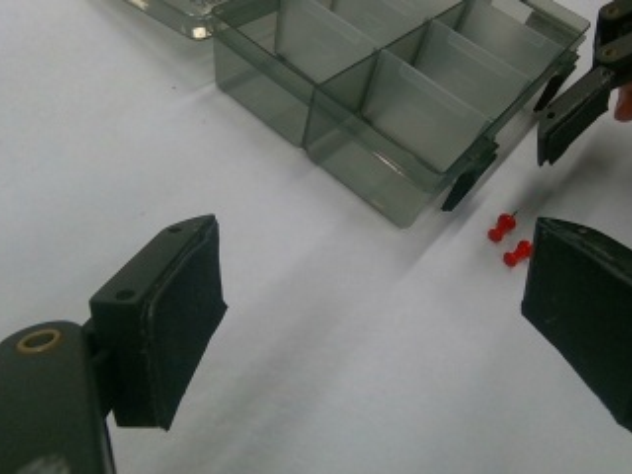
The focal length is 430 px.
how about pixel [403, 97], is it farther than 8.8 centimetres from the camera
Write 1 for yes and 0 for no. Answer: 1
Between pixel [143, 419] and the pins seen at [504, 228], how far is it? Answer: 18.0 centimetres
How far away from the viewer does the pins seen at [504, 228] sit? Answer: 20.2 centimetres
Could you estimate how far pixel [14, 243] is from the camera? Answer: 16.3 centimetres
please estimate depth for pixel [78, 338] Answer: 6.8 centimetres
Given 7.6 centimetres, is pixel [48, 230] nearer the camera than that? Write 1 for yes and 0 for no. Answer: 0
